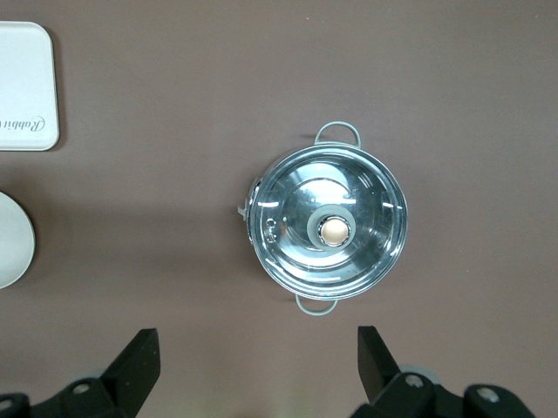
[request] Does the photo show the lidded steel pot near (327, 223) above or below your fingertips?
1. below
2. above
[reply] 2.
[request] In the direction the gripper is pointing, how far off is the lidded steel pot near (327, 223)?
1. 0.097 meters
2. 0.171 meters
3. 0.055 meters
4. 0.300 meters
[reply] 4.
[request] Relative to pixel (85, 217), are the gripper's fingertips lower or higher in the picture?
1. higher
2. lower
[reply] 2.
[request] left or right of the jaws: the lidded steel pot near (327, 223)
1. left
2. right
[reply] 2.
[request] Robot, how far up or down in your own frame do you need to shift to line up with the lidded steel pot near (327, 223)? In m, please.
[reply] 0.007 meters up
